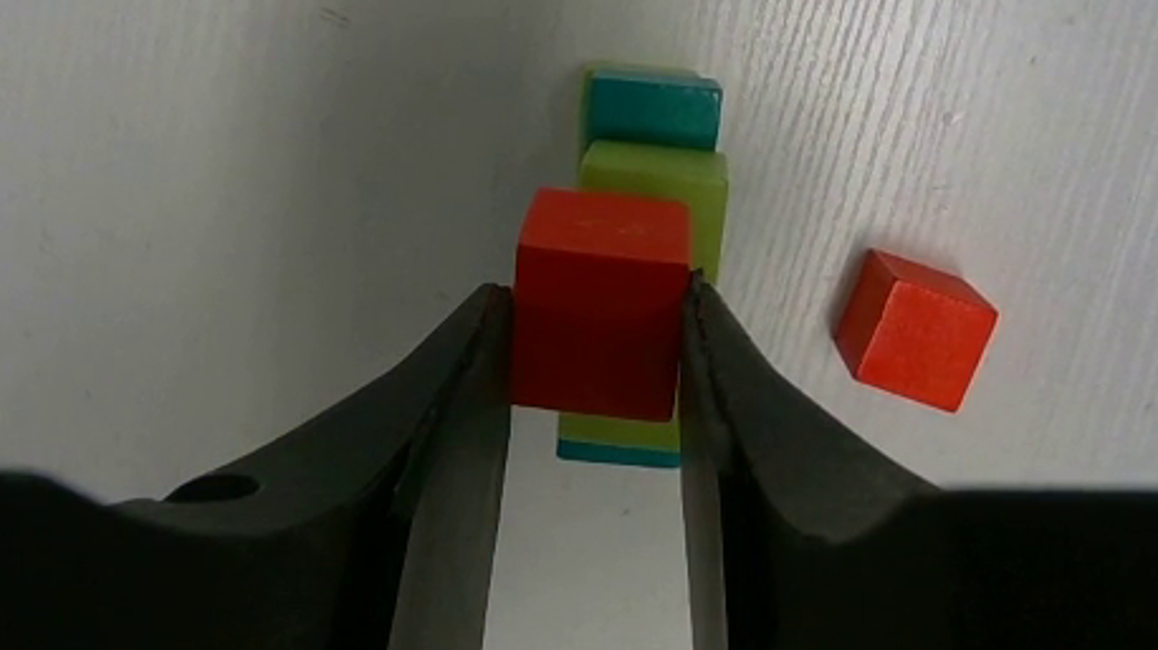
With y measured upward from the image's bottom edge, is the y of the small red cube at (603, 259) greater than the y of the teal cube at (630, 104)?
no
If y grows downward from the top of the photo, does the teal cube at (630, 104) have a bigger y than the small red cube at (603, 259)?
no
